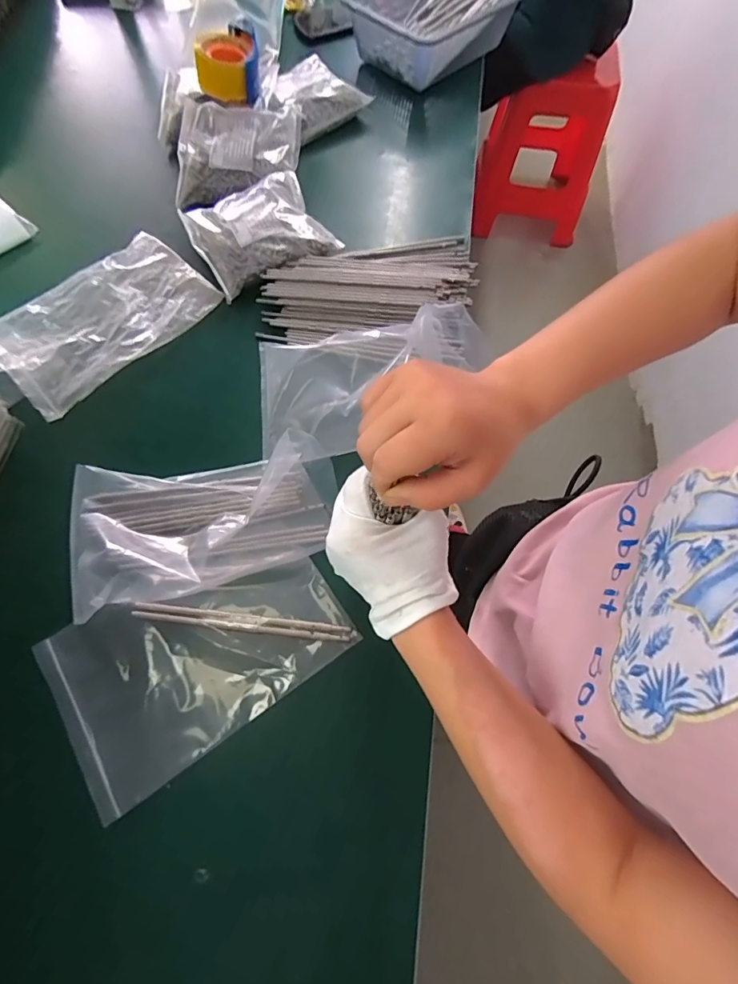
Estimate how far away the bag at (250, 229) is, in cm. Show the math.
Endpoints: (191, 245), (302, 193)
True size ≈ 18.8 cm
Apparent size = √((302 - 191)² + (245 - 193)²) = 123 px
Focal length ≈ 460 px
Distance = focal length · true size / apparent size = 460 · 18.8 / 123 = 70.3 cm
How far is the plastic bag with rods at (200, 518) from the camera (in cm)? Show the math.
Endpoints: (70, 570), (325, 505)
True size ≈ 31.4 cm
Apparent size = √((325 - 70)² + (570 - 505)²) = 263 px
Distance = focal length · true size / apparent size = 460 · 31.4 / 263 = 54.9 cm
